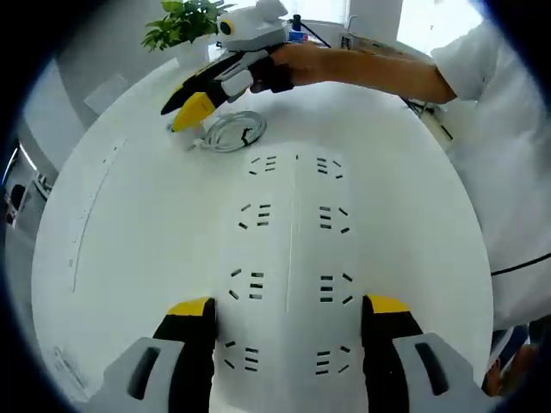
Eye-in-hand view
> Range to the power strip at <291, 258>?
9.8 centimeters
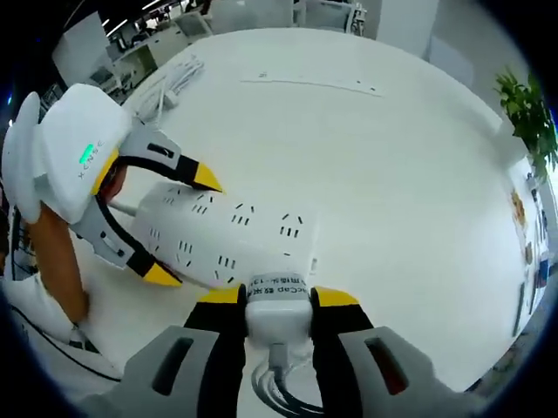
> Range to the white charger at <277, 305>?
8.0 centimeters
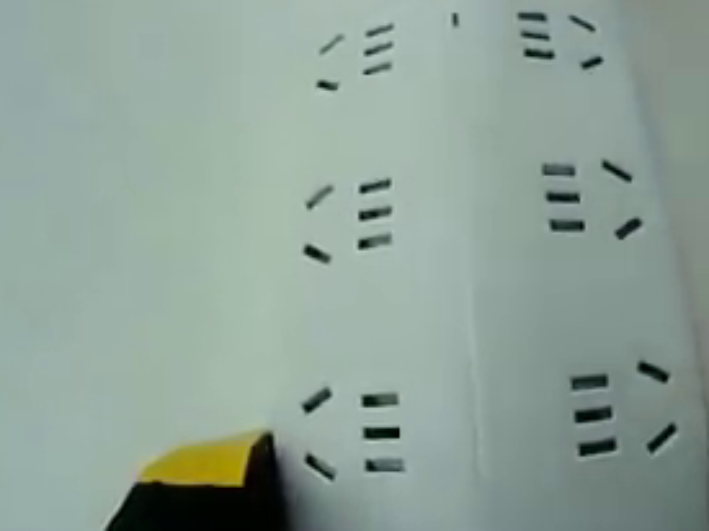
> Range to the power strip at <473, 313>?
10.0 centimeters
